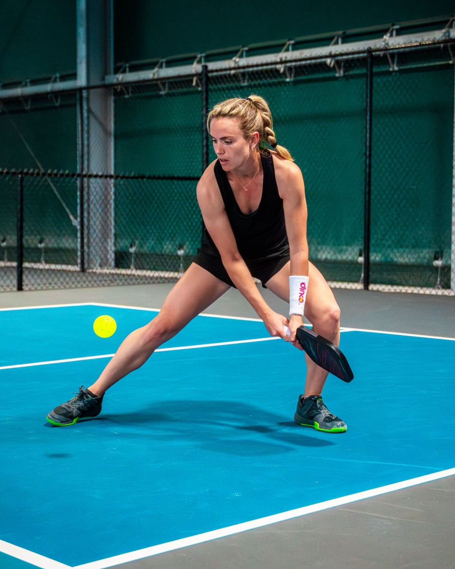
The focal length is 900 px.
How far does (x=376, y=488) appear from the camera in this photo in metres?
3.04

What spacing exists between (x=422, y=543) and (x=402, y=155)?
345 inches

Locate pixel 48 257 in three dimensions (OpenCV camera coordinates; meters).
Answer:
(-3.06, -0.46, 15.44)

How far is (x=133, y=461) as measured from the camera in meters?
3.42

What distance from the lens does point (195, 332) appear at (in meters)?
7.11

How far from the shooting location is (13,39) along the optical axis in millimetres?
16181

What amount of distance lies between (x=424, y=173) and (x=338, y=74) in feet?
6.00

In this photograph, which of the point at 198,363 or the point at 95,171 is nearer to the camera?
the point at 198,363

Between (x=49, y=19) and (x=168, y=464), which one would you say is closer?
(x=168, y=464)

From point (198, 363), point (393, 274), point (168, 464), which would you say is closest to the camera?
point (168, 464)

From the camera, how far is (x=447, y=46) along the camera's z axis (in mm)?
10159

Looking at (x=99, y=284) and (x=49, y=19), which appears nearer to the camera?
(x=99, y=284)

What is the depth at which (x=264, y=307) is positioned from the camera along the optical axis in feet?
12.1

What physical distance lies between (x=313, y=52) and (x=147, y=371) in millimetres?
7263

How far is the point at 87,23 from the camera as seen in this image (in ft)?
46.0

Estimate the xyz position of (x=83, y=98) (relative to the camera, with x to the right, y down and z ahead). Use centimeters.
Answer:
(-229, -295, 1433)

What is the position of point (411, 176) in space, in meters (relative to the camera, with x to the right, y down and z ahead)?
(2.19, -1.29, 10.71)

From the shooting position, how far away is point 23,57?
52.4 feet

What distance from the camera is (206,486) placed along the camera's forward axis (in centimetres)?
308

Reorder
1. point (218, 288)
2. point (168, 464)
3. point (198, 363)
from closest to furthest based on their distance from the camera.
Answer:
point (168, 464)
point (218, 288)
point (198, 363)

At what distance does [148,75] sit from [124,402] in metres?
9.83

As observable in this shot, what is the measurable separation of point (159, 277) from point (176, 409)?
858 centimetres

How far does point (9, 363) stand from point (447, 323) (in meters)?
3.81
